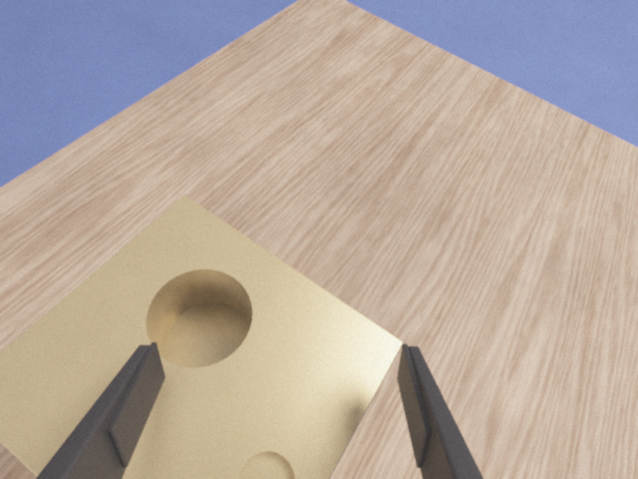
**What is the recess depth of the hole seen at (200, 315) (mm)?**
33

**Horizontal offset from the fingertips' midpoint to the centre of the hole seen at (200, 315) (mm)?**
34

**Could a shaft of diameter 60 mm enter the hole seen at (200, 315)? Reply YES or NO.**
NO

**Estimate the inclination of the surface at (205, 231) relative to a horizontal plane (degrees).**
0

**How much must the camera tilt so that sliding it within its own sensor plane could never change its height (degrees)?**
32

